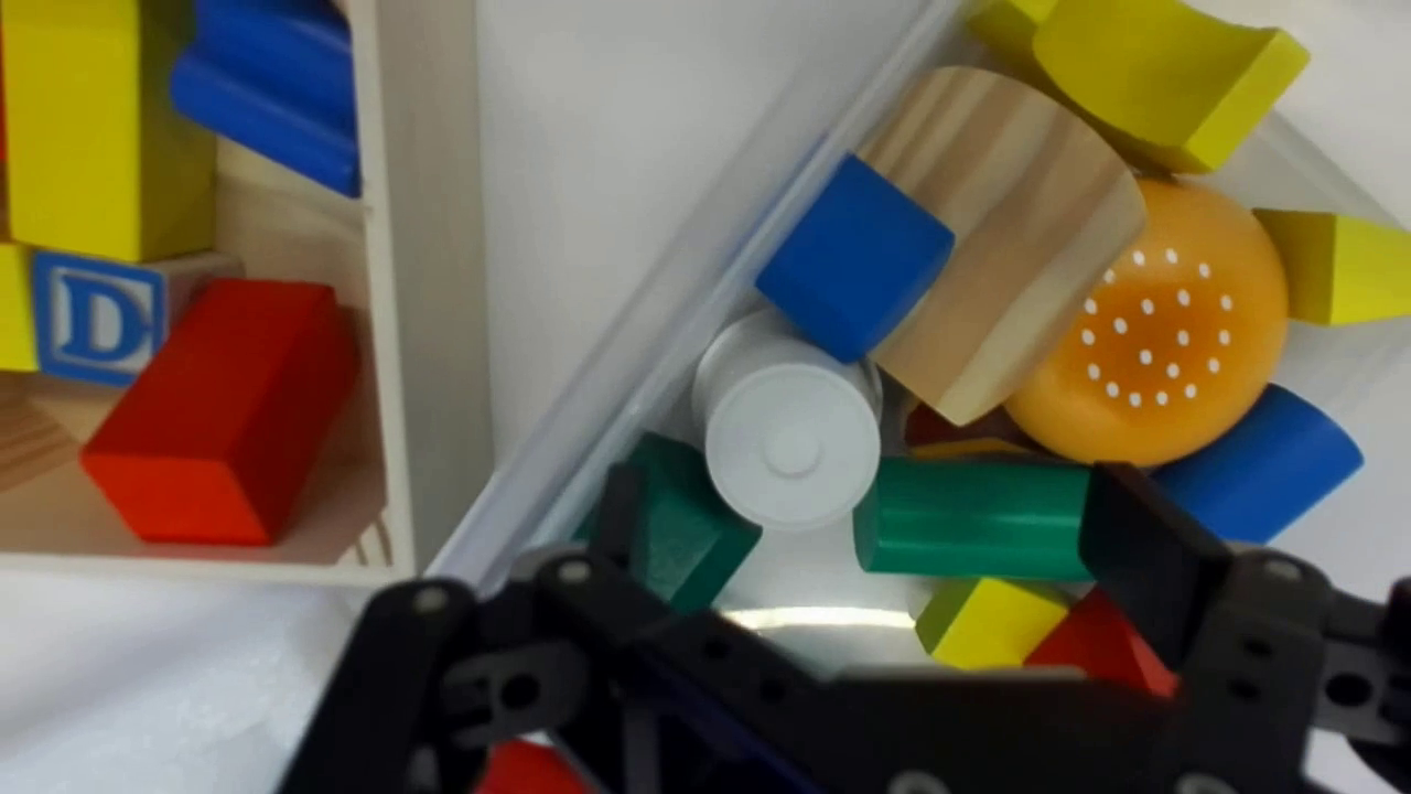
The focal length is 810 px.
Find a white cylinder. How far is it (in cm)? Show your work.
Position in the image: (786, 406)
Opposite edges: (737, 511), (825, 351)
Size in the image = √((825 − 737)² + (511 − 351)²) = 183 px
True size ≈ 4.0 cm
Depth = focal length × true size ÷ size in the image = 810 × 4.0 ÷ 183 = 17.7 cm
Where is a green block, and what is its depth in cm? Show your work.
Position in the image: (957, 516)
Opposite edges: (972, 576), (976, 462)
Size in the image = √((976 − 972)² + (576 − 462)²) = 114 px
True size ≈ 2.9 cm
Depth = focal length × true size ÷ size in the image = 810 × 2.9 ÷ 114 = 20.6 cm
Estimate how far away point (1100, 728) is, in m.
0.088
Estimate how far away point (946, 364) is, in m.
0.178
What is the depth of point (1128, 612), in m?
0.142
